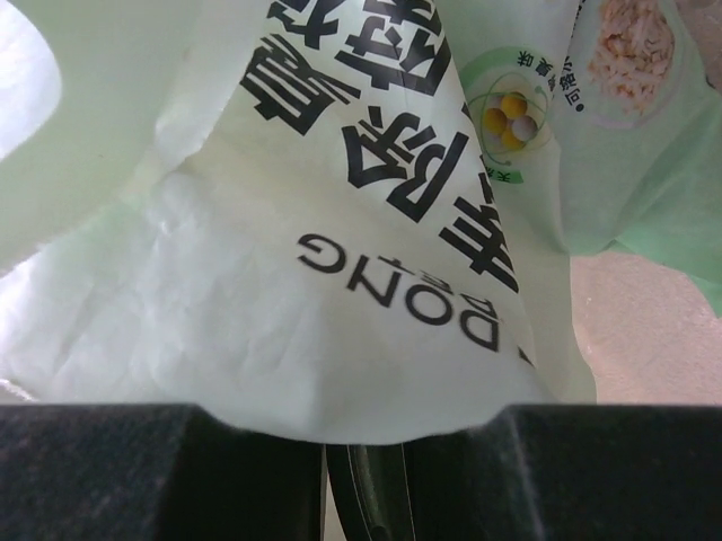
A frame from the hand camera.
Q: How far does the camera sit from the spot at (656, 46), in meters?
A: 0.134 m
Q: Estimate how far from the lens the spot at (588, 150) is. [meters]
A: 0.141 m
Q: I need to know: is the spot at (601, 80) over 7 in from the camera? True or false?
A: false
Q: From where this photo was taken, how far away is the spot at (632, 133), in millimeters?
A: 141 mm
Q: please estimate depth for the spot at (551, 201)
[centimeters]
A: 15.0 cm
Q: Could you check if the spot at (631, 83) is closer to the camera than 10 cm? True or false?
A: false
